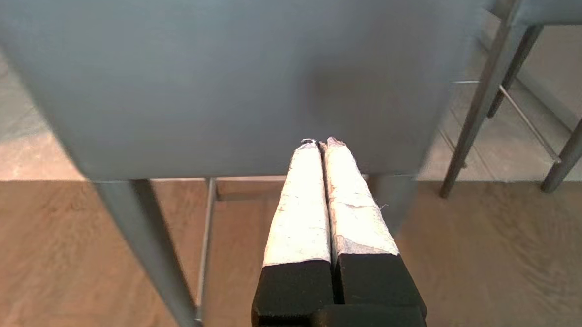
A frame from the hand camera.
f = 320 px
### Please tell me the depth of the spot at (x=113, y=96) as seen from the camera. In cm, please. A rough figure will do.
27

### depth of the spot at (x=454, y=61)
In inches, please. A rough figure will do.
10

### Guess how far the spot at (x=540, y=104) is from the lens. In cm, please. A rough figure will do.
140

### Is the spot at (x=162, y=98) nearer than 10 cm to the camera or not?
no

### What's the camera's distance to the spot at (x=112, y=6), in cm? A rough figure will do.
22

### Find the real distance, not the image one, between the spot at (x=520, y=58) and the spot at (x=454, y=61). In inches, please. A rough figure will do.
46

